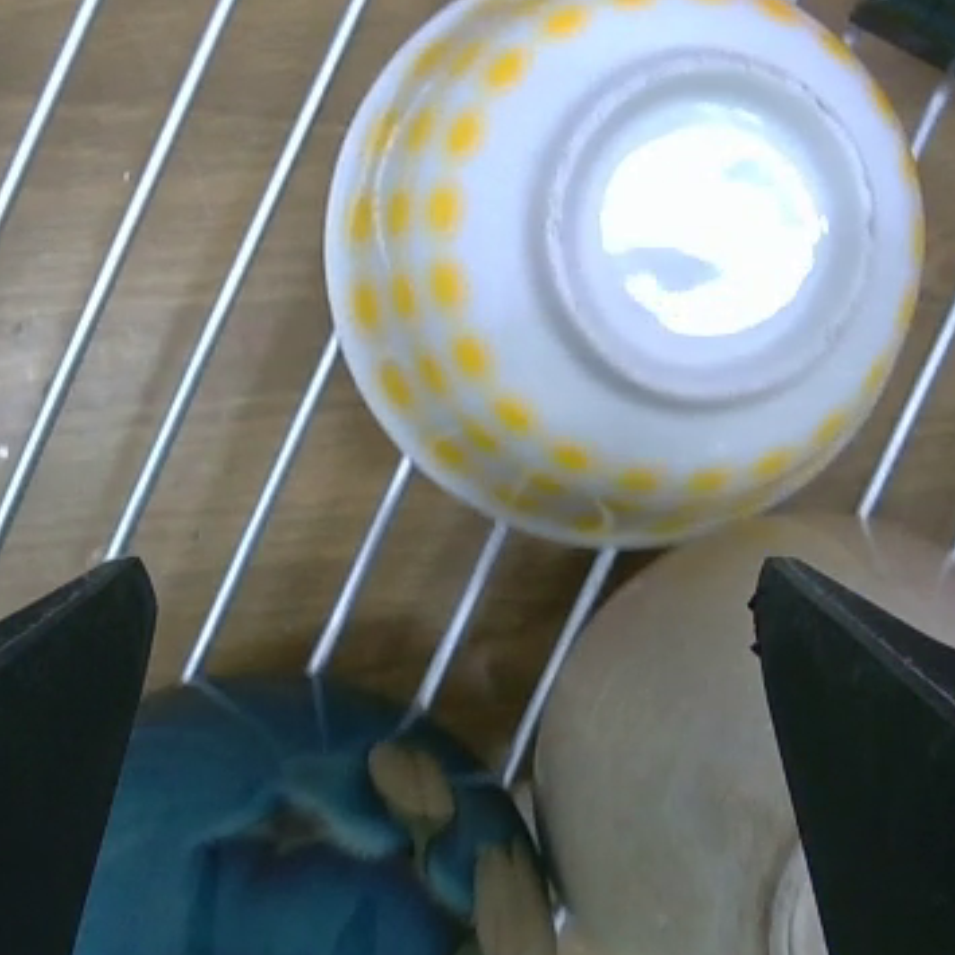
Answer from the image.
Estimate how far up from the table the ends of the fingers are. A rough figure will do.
11 centimetres

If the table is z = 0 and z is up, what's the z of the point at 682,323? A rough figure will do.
10 centimetres

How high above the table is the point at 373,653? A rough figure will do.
0 centimetres

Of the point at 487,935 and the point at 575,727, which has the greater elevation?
The point at 487,935

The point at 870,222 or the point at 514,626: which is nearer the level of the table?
The point at 514,626

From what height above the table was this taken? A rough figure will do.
26 centimetres

